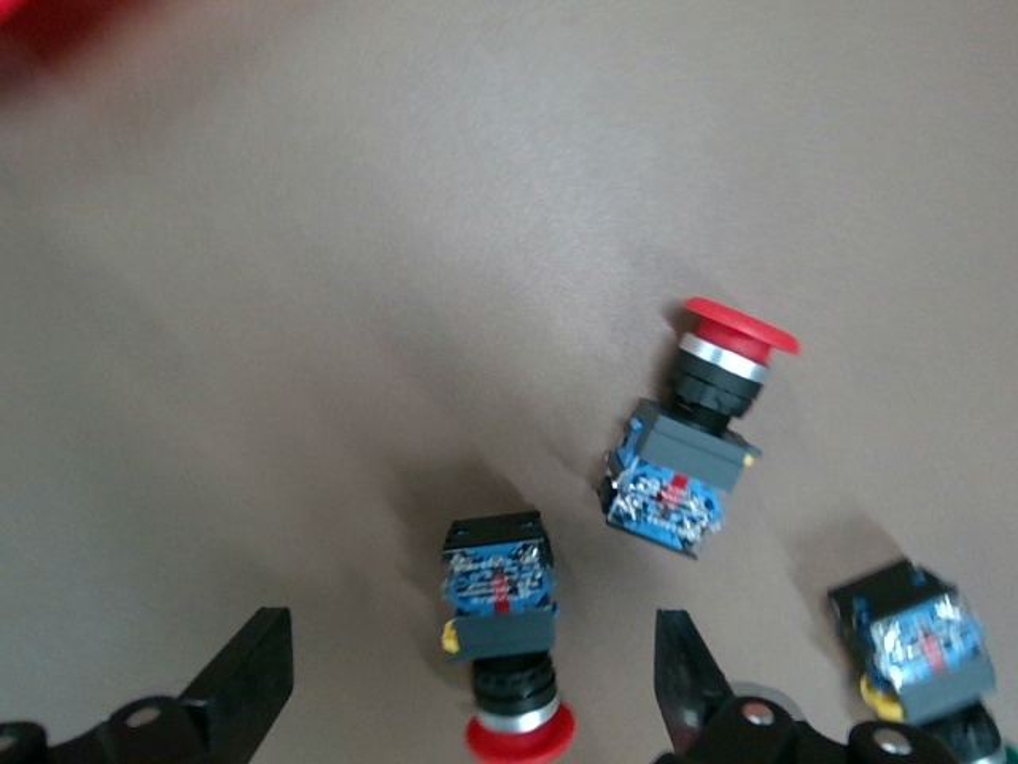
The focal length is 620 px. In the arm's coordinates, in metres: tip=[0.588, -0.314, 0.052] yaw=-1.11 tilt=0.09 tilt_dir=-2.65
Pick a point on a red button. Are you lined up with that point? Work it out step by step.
Red button: at (506, 639)
Where the gripper would land: (481, 564)
Gap right in the image ≈ 0.008 m
Gap up in the image ≈ -0.025 m
Image right, in the arm's axes = (cos(yaw), sin(yaw)) = (cos(-1.11), sin(-1.11)) = (0.445, -0.896)
Image up, in the arm's axes = (-sin(yaw), cos(yaw)) = (0.896, 0.445)
Move = gap right × image right + gap up × image up = 0.008 × (0.445, -0.896) + (-0.025) × (0.896, 0.445) = (-0.019, -0.018) m
Target = tip + move = (0.588, -0.314) + (-0.019, -0.018) = (0.569, -0.332) m
Distance to move = √((-0.019)² + (-0.018)²) = 0.026 m
Lined up (within 0.02 m)? 0.026 ≥ 0.02, so no
